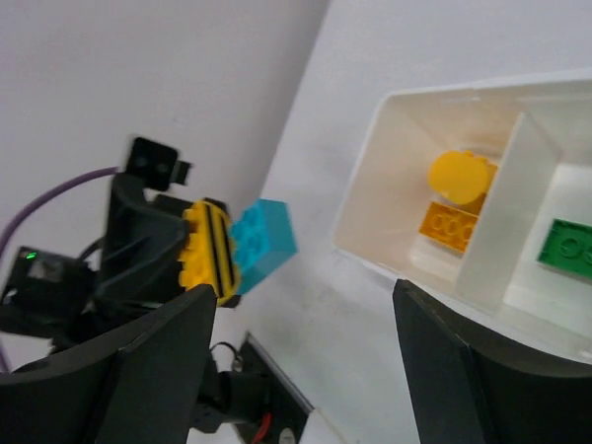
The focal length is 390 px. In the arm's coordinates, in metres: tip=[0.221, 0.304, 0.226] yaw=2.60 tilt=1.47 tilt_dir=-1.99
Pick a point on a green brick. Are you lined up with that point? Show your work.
Green brick: pixel (584, 251)
Spot straight below the gripper: (553, 361)
Gap right in the image ≈ 0.046 m
Gap up in the image ≈ 0.057 m
Image right, in the arm's axes = (cos(yaw), sin(yaw)) = (cos(2.60), sin(2.60)) = (-0.857, 0.516)
Image up, in the arm's axes = (-sin(yaw), cos(yaw)) = (-0.516, -0.857)
Move = gap right × image right + gap up × image up = 0.046 × (-0.857, 0.516) + 0.057 × (-0.516, -0.857) = (-0.069, -0.025) m
Target = tip + move = (0.221, 0.304) + (-0.069, -0.025) = (0.152, 0.279) m
Distance to move = √((-0.069)² + (-0.025)²) = 0.073 m
Lined up (within 0.02 m)? 0.073 ≥ 0.02, so no
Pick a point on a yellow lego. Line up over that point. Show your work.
Yellow lego: pixel (207, 254)
Spot straight below the gripper: (553, 361)
Gap right in the image ≈ -0.071 m
Gap up in the image ≈ 0.042 m
Image right, in the arm's axes = (cos(yaw), sin(yaw)) = (cos(2.60), sin(2.60)) = (-0.857, 0.516)
Image up, in the arm's axes = (-sin(yaw), cos(yaw)) = (-0.516, -0.857)
Move = gap right × image right + gap up × image up = -0.071 × (-0.857, 0.516) + 0.042 × (-0.516, -0.857) = (0.039, -0.073) m
Target = tip + move = (0.221, 0.304) + (0.039, -0.073) = (0.260, 0.231) m
Distance to move = √(0.039² + (-0.073)²) = 0.083 m
Lined up before the move (within 0.02 m)? 0.083 ≥ 0.02, so no
